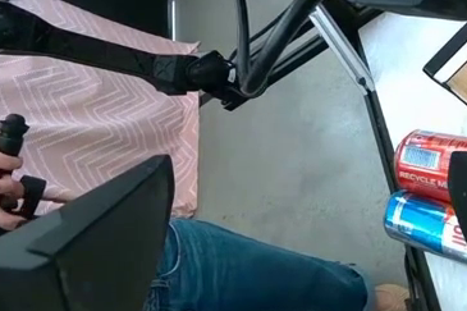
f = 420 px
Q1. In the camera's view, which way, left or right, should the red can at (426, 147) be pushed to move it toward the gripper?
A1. left

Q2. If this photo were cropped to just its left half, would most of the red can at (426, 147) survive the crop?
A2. no

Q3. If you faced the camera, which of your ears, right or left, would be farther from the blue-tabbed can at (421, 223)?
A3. right

